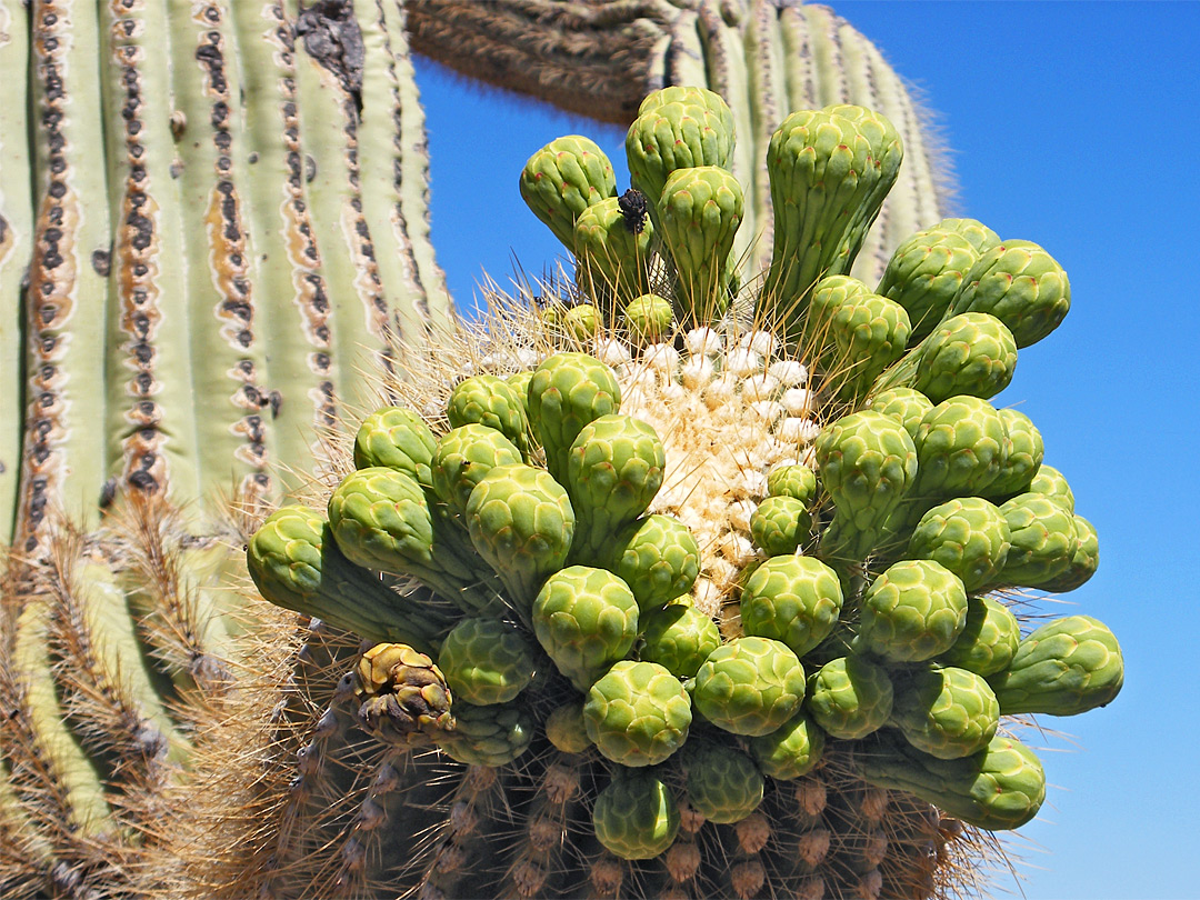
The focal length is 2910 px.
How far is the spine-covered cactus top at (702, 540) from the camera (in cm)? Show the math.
Edge pixels: (246, 540), (1098, 540)
Actual size: about 24.9 cm
Size in the image = 1098 - 246 = 852 px
Distance = focal length * actual size / size in the image = 2910 * 24.9 / 852 = 85.0 cm
